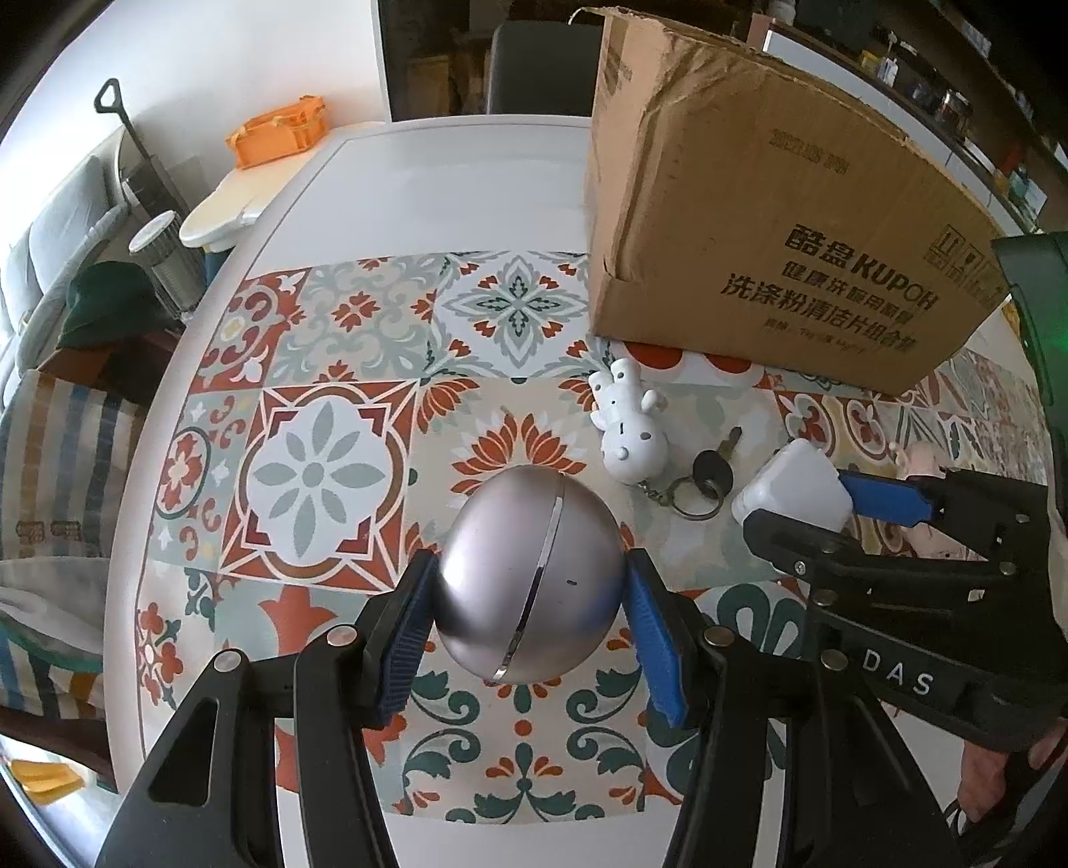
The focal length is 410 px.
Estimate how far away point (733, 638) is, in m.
0.07
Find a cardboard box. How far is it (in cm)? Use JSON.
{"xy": [769, 221], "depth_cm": 11.4}
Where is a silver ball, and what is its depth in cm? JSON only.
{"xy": [532, 571], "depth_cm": 9.6}
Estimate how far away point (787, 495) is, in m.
0.14
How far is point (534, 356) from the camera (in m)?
0.19
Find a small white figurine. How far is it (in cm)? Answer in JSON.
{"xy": [632, 444], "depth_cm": 14.7}
